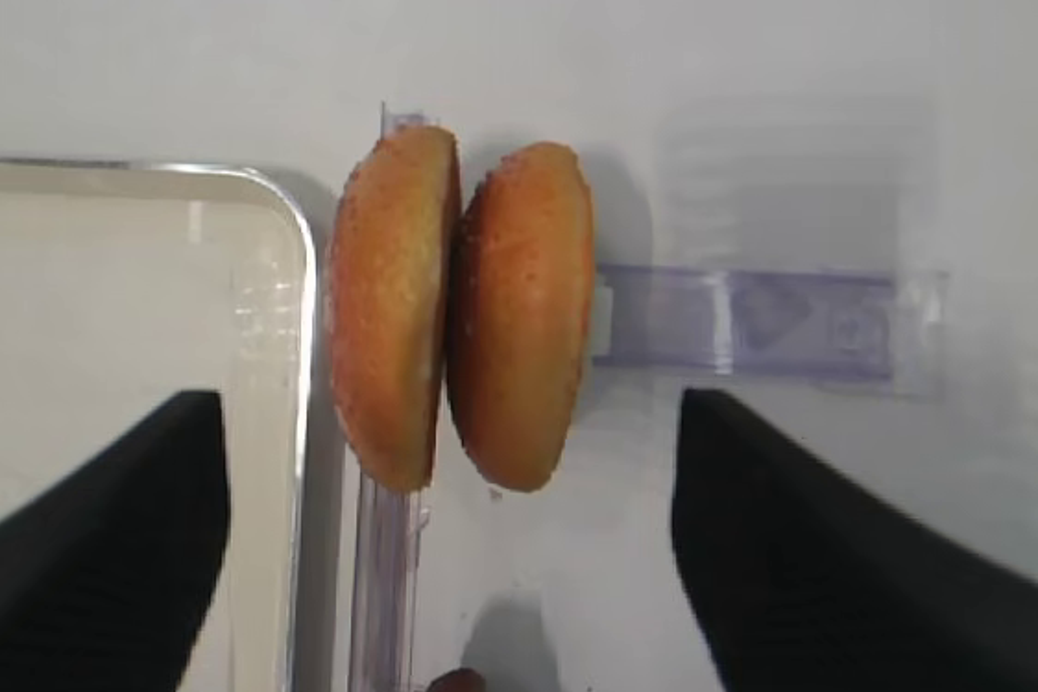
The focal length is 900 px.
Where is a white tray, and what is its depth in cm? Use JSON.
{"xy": [43, 299], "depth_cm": 31.7}
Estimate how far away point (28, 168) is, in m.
0.301
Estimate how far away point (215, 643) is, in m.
0.309
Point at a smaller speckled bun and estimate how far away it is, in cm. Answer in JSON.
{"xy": [523, 264], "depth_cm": 20.8}
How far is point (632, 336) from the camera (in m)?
0.295
